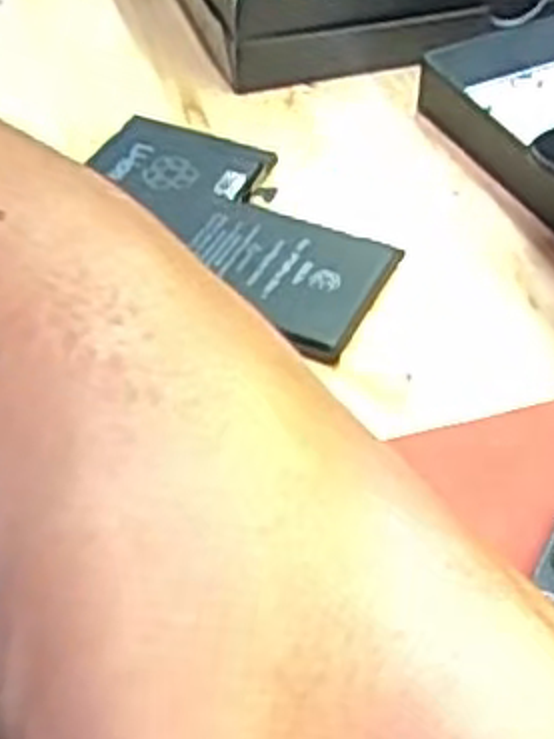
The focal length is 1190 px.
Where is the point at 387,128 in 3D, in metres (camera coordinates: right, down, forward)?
(0.032, -0.069, 0.351)

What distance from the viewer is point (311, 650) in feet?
0.386

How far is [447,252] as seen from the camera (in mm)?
307

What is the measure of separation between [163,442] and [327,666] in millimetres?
28

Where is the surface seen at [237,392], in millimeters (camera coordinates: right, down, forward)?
(-4, 3, 129)

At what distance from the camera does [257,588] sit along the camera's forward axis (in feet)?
0.385

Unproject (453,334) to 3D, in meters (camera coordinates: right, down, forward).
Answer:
(0.043, -0.008, 0.292)

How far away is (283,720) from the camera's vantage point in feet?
0.377

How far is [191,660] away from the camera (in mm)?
114

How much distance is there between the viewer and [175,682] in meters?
0.113

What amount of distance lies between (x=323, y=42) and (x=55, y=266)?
23.8 cm

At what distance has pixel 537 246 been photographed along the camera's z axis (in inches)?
12.04

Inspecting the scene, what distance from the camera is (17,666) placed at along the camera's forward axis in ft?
0.393

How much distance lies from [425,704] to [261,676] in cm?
1.8

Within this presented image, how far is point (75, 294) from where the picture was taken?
0.130 m

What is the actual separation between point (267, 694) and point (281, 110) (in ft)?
0.870
